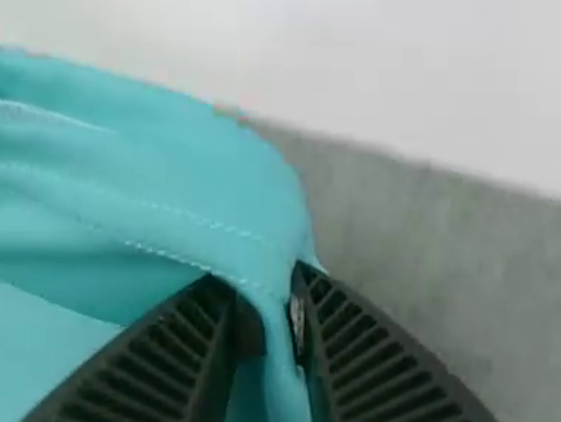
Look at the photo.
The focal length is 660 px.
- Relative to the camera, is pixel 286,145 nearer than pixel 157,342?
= No
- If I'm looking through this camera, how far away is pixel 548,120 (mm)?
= 458
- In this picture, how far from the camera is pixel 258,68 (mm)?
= 453
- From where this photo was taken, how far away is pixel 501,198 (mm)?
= 490
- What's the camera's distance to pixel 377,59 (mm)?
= 438
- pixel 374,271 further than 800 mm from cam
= No
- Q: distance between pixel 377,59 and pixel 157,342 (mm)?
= 362
